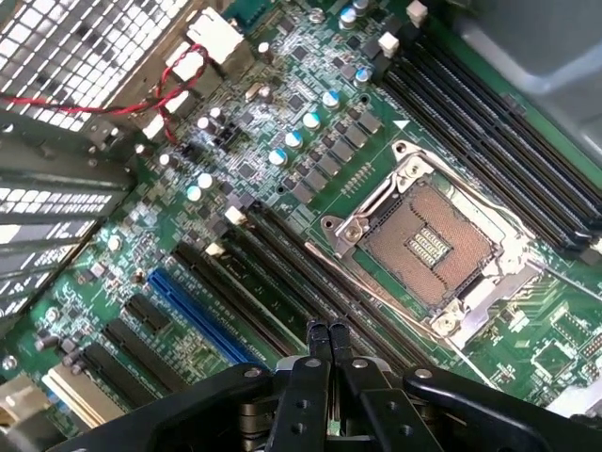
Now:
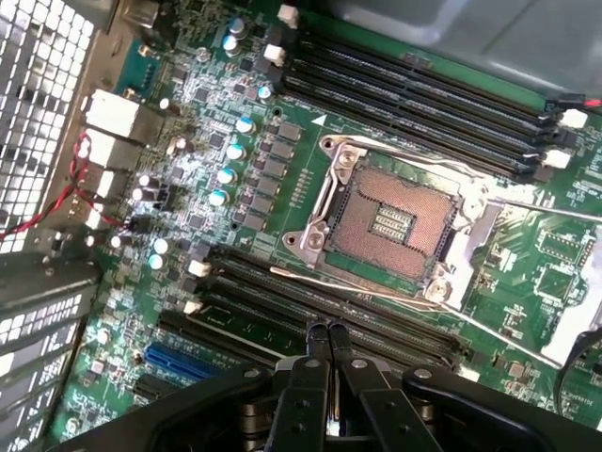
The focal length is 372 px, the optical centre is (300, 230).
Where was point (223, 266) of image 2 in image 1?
[255, 223]
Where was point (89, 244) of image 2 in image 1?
[138, 151]
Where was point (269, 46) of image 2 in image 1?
[387, 34]
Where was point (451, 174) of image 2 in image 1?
[502, 223]
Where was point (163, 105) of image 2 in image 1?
[261, 48]
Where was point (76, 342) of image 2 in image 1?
[86, 238]
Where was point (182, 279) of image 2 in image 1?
[211, 219]
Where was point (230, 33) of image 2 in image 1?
[352, 6]
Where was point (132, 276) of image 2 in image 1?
[164, 198]
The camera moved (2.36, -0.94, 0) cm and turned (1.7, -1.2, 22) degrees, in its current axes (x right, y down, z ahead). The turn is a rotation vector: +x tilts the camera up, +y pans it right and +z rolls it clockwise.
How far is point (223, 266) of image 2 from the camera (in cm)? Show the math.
Same point in image 1: (255, 223)
Lens distortion: small
Without the rotation = (255, 223) rotated by (-1.7, 1.2, -22) degrees = (265, 250)
Shift in x = 265 - 223 = 42 px
Pixels from centre = 265 - 300 = -35 px
Depth = (focal length * move right - pixels from centre * move ahead) / shift = (372 * 2.36 - (-35) * 0) / 42 = (877.92 - 0) / 42 = 877.92 / 42 = 20.9 cm
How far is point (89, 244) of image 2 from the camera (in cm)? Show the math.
Same point in image 1: (138, 151)
Lens distortion: small
Without the rotation = (138, 151) rotated by (-1.7, 1.2, -22) degrees = (132, 227)
Shift in x = 132 - 89 = 43 px
Pixels from centre = 132 - 300 = -168 px
Depth = (focal length * move right - pixels from centre * move ahead) / shift = (372 * 2.36 - (-168) * 0) / 43 = (877.92 - 0) / 43 = 877.92 / 43 = 20.4 cm
